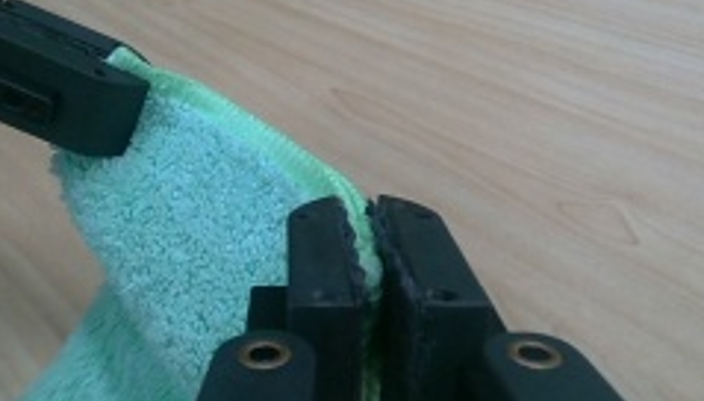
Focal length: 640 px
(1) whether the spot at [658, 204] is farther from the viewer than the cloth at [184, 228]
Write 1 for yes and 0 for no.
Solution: 1
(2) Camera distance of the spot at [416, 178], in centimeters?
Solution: About 27.0 centimeters.
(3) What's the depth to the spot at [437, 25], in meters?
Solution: 0.353 meters or so.
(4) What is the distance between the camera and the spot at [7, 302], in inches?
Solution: The depth is 9.5 inches.
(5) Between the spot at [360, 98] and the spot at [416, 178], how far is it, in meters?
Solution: My estimate is 0.063 meters.
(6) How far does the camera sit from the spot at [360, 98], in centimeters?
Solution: The spot at [360, 98] sits about 31.3 centimeters away.
